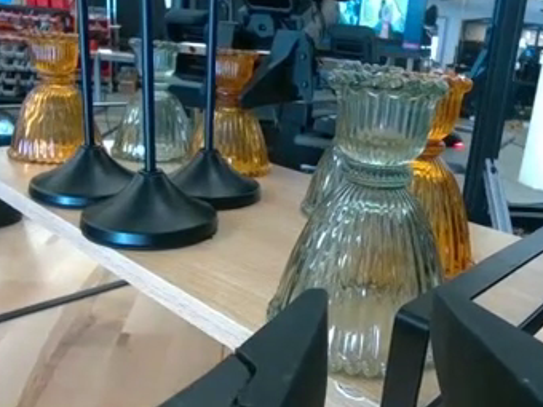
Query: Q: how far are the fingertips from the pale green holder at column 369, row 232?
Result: Estimated at 5.2 cm.
